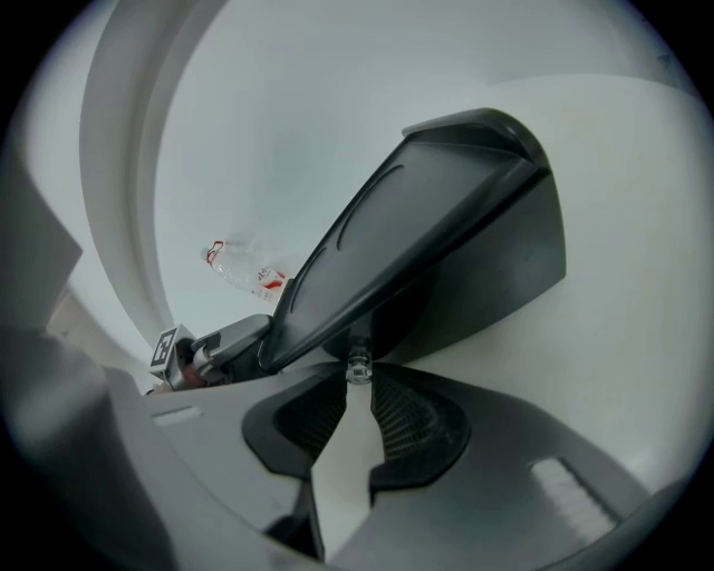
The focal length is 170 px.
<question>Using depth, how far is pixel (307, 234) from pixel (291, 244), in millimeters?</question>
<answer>Around 53 millimeters.</answer>
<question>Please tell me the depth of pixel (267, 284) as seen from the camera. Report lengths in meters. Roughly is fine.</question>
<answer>Around 0.45 meters.</answer>
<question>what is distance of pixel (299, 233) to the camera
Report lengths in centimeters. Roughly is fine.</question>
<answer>Around 39 centimeters.</answer>
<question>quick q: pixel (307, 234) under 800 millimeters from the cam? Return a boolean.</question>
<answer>True</answer>
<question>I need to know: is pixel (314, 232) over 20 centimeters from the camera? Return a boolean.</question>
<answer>True</answer>
